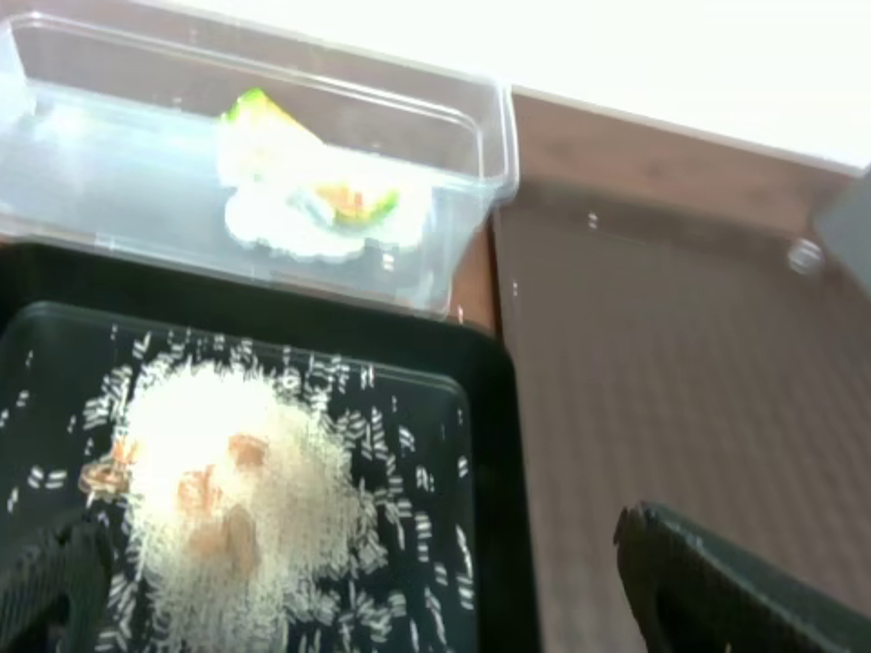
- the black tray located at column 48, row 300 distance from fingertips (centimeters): 27.7
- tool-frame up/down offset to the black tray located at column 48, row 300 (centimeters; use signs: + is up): -5.2
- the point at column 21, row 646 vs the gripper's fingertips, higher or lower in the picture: lower
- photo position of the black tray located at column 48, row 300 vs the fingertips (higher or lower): higher
